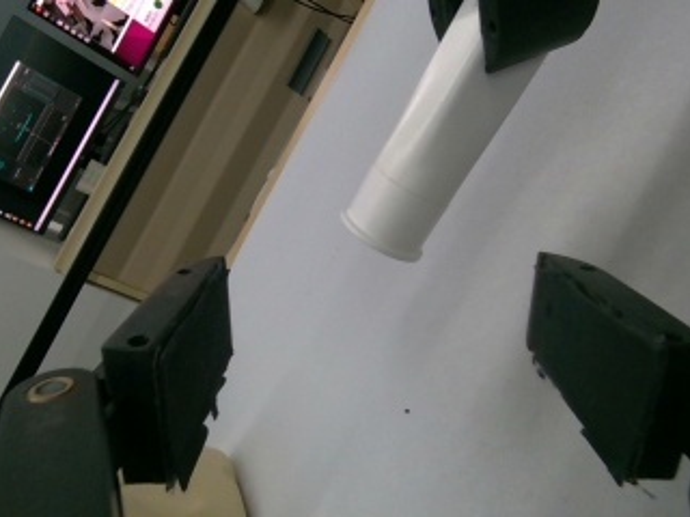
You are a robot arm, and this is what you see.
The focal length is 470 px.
**what depth is the lit monitor near (24, 123) at
Answer in a sentence.**
The image puts the lit monitor near (24, 123) at a depth of 147.8 centimetres.

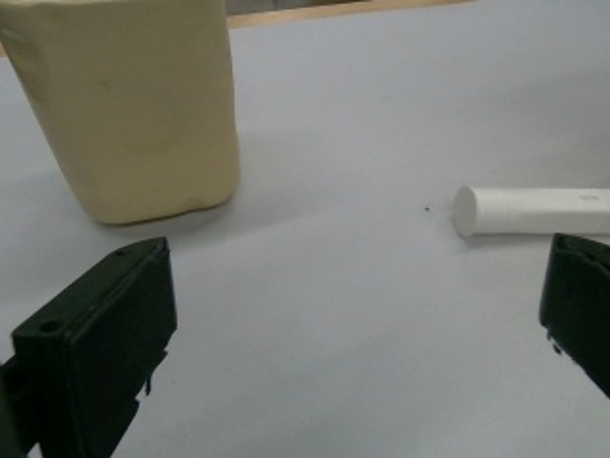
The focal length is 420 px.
**what depth is the cream cup near (122, 102) at
Answer in a sentence.**
The image puts the cream cup near (122, 102) at a depth of 16.6 centimetres.

